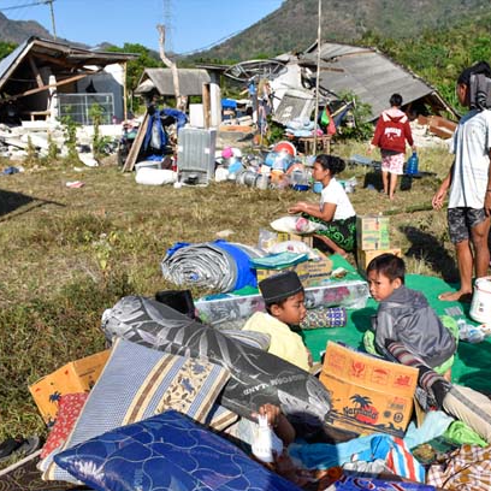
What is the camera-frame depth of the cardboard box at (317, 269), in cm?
548.0
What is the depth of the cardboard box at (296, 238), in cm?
621.1
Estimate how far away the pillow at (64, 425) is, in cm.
298.2
